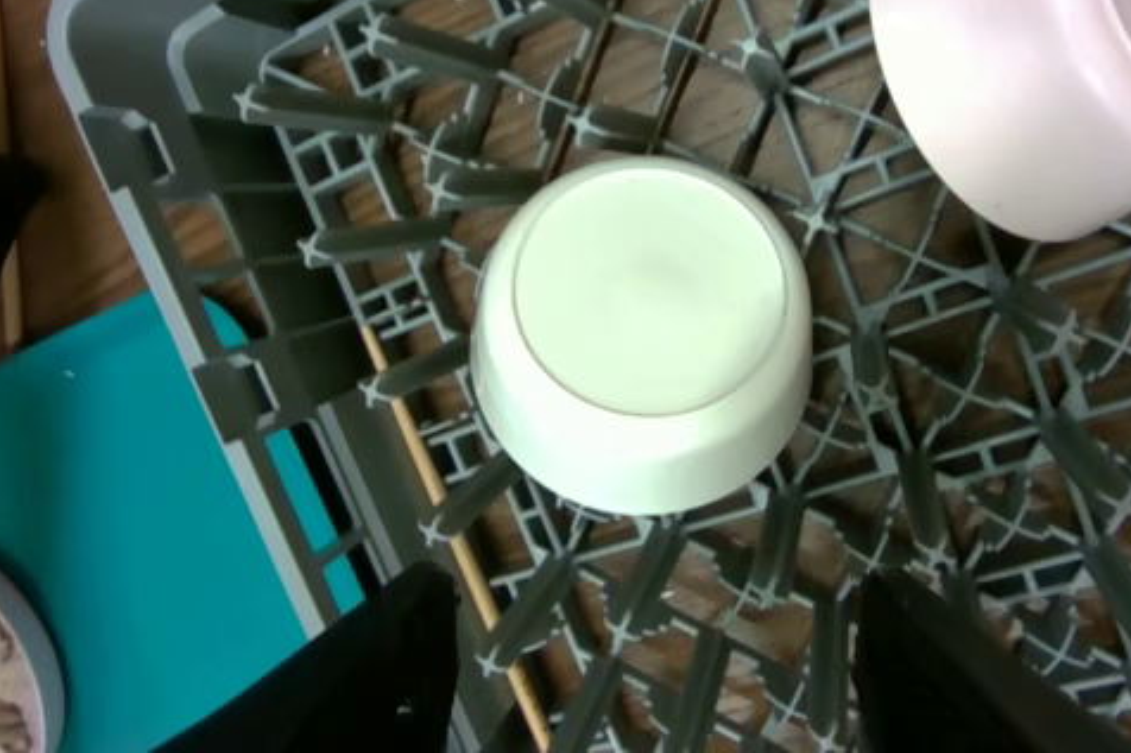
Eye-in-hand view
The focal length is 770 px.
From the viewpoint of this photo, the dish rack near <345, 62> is 12.8 in away.
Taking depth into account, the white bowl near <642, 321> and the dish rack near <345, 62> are 7.7 in apart.
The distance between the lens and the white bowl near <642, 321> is 8.8 in.
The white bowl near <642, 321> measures 3.9 in across.
